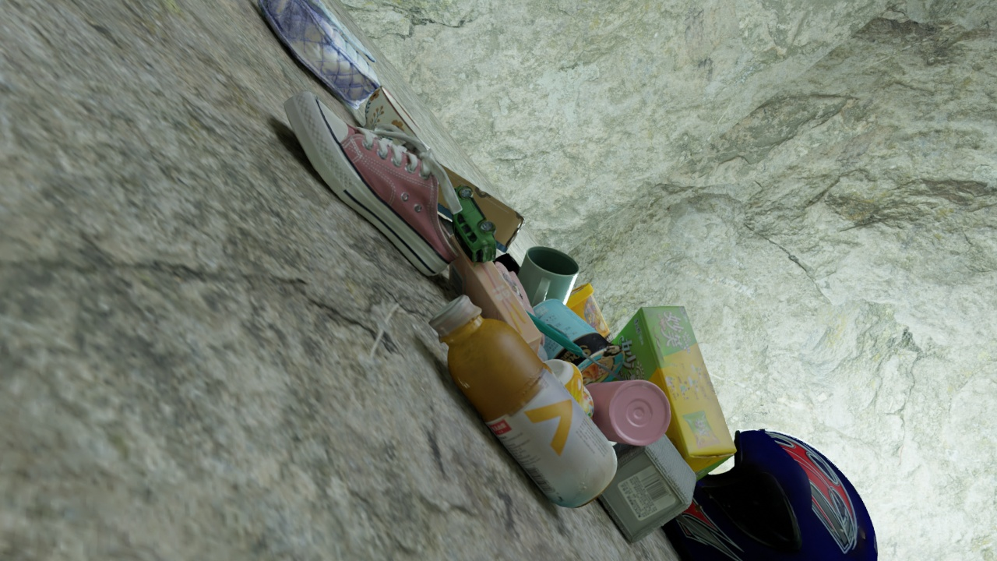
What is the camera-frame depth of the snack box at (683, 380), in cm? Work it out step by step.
Edge pixels: (641, 307), (703, 475)
True size across the line of sight ≈ 23.6 cm
Size in pixels = √((703 - 641)² + (475 - 307)²) = 179 px
Focal length ≈ 710 px
Distance = focal length · true size / size in pixels = 710 · 23.6 / 179 = 93.6 cm
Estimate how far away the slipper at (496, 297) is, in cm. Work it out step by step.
Edge pixels: (448, 268), (543, 354)
True size across the line of sight ≈ 16.7 cm
Size in pixels = √((543 - 448)² + (354 - 268)²) = 128 px
Distance = focal length · true size / size in pixels = 710 · 16.7 / 128 = 92.6 cm
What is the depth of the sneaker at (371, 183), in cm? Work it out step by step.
Edge pixels: (288, 99), (457, 253)
True size across the line of sight ≈ 22.2 cm
Size in pixels = √((457 - 288)² + (253 - 99)²) = 229 px
Distance = focal length · true size / size in pixels = 710 · 22.2 / 229 = 68.8 cm
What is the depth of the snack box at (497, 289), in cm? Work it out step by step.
Edge pixels: (455, 258), (542, 343)
True size across the line of sight ≈ 13.2 cm
Size in pixels = √((542 - 455)² + (343 - 258)²) = 122 px
Distance = focal length · true size / size in pixels = 710 · 13.2 / 122 = 76.8 cm
